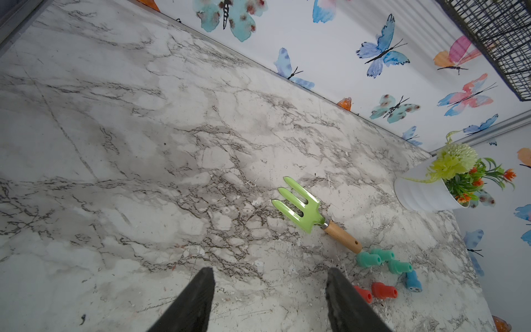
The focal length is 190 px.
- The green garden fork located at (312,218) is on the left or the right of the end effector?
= right
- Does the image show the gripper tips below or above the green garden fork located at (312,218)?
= below
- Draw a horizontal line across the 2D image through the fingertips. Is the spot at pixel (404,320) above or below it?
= below
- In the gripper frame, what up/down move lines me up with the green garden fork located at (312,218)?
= 14.6 cm down
